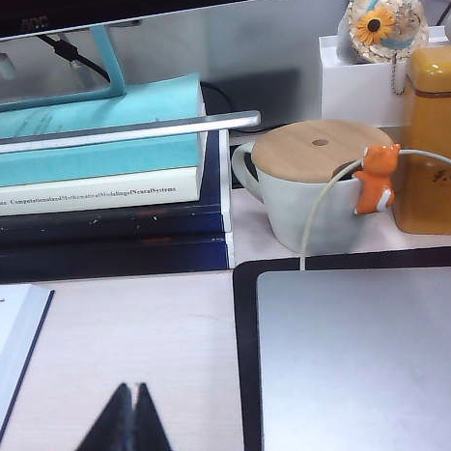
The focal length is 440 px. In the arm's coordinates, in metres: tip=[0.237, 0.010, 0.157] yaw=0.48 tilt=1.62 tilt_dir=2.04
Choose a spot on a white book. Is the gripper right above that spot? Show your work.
White book: at (57, 196)
Going straight down, the gripper lands: below the image
Error right in the image ≈ -0.108 m
Error up in the image ≈ 0.260 m
Image right, in the arm's axes = (cos(yaw), sin(yaw)) = (cos(0.48), sin(0.48)) = (0.887, 0.462)
Image up, in the arm's axes = (-sin(yaw), cos(yaw)) = (-0.462, 0.887)
Move = error right · image right + error up · image up = -0.108 · (0.887, 0.462) + 0.260 · (-0.462, 0.887) = (-0.216, 0.181) m
Target = tip + move = (0.237, 0.010) + (-0.216, 0.181) = (0.021, 0.191) m
Length of the move = √((-0.216)² + 0.181²) = 0.282 m
Lined up (within 0.02 m)? 0.282 ≥ 0.02, so no
